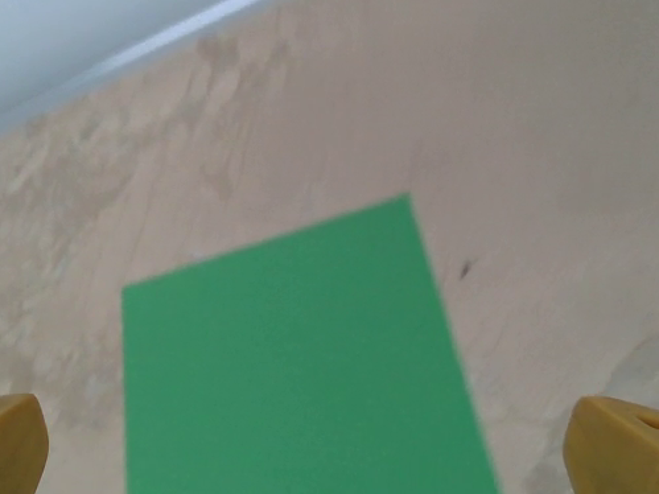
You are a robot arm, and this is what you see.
**Range to the spot at pixel (x=581, y=68)? Tell me briefly.**
29.8 cm.

**what is distance of the spot at pixel (x=420, y=176) to the camera
Tell me briefly.**
Somewhere near 30.3 cm.

**Tell me if the spot at pixel (x=112, y=374) is farther away than the spot at pixel (x=119, y=99).**
no

**What's the z-distance of the spot at pixel (x=258, y=151) from the camera? Tell me briefly.**
Its depth is about 34.4 cm.

**Distance of the spot at pixel (x=219, y=419) from the lens? Tell me briefly.**
Estimated at 28.7 cm.

**Along the viewing direction, how far away is the spot at pixel (x=288, y=85)? Tell me briefly.**
The depth is 35.7 cm.

